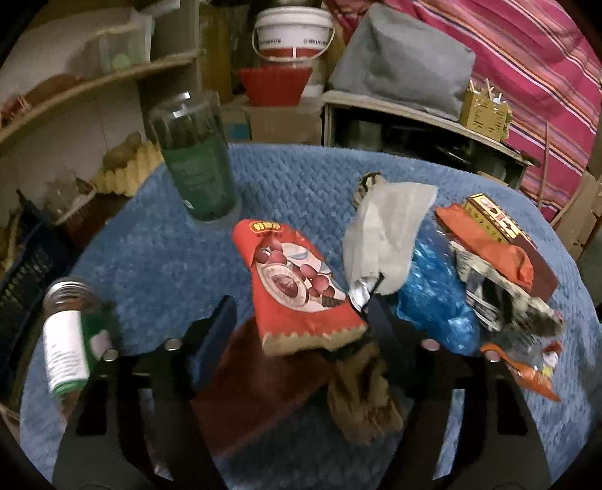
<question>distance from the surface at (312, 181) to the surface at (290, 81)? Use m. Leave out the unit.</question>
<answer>0.473</answer>
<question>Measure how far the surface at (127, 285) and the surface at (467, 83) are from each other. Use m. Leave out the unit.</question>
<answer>0.940</answer>
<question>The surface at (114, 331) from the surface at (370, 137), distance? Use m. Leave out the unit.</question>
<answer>0.827</answer>
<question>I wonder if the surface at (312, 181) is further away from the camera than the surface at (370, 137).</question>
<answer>no</answer>
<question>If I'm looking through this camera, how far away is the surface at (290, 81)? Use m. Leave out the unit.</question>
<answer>0.554</answer>
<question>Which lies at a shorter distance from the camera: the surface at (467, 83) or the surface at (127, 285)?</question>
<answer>surface at (127, 285)</answer>
